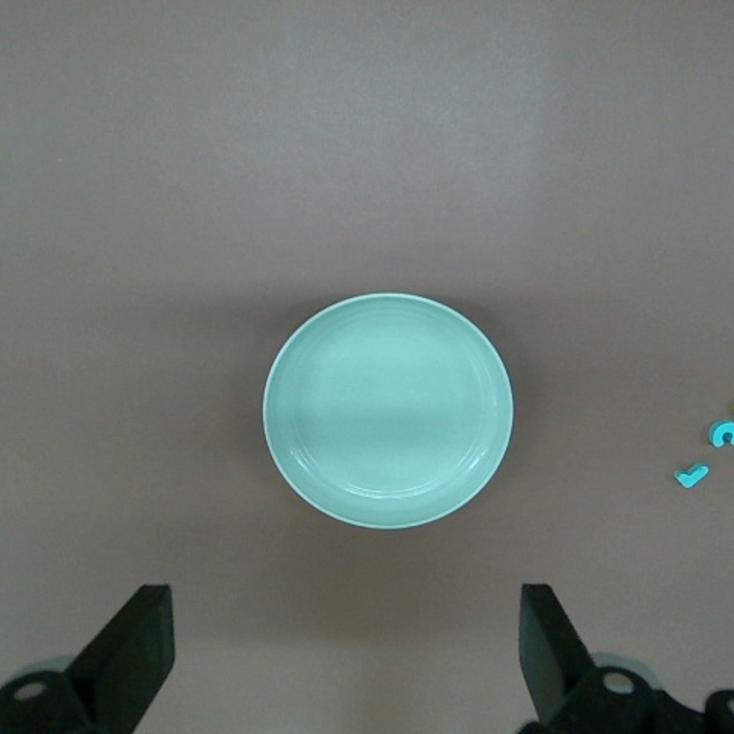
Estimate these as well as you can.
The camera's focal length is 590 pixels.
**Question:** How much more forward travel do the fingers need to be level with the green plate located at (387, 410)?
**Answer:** About 13.0 inches, forward only.

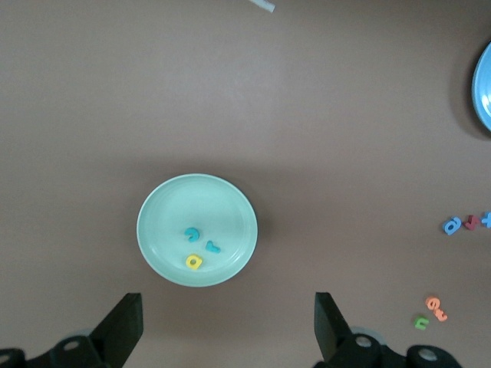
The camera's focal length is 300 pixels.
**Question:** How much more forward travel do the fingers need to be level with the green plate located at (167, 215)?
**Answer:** About 13.5 inches, forward only.

